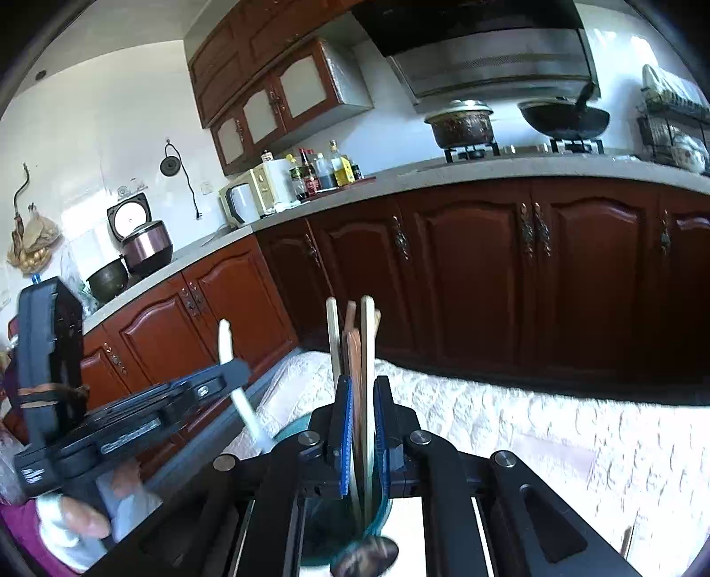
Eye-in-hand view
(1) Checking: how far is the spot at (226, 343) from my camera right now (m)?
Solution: 0.175 metres
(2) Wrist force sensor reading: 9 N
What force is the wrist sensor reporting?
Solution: The wrist force sensor is reporting 9 N.
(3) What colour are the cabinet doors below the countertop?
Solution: The cabinet doors below the countertop are a dark reddish brown.
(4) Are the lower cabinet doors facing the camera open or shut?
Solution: The lower cabinet doors facing the camera are shut.
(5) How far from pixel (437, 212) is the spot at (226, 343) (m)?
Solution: 0.727 metres
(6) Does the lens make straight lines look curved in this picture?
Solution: Yes, the wide-angle lens makes the countertop edge look curved.
